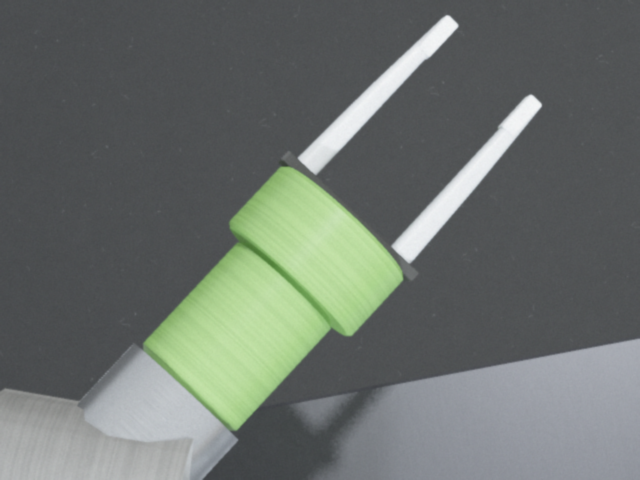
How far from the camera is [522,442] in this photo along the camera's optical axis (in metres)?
1.31

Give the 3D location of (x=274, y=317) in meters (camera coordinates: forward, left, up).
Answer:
(1.050, 0.022, -0.037)

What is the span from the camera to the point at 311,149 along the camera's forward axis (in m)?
1.08

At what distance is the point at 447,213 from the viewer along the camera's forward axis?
1.09m

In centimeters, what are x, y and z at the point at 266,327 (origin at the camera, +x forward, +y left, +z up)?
(104.9, 2.5, -4.1)

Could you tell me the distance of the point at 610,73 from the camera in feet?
6.74

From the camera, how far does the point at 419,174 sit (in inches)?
80.65

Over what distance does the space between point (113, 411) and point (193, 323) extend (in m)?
0.06

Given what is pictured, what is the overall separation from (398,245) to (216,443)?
0.13 metres

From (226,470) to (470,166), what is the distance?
1.020ft

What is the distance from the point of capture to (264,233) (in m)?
1.05

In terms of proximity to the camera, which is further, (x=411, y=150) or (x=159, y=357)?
(x=411, y=150)

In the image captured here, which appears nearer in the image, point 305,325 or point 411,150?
point 305,325

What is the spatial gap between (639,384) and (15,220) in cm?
89.0

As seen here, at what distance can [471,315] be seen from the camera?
6.646ft

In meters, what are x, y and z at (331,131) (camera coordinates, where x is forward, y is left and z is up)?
(1.082, -0.006, 0.053)

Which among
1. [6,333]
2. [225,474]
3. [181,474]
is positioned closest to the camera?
[181,474]

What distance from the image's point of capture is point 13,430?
103.5 cm

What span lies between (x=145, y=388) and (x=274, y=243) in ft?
0.30

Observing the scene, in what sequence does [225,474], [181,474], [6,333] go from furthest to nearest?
1. [6,333]
2. [225,474]
3. [181,474]

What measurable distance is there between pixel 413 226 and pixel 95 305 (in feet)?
3.26

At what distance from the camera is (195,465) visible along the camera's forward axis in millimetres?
1050
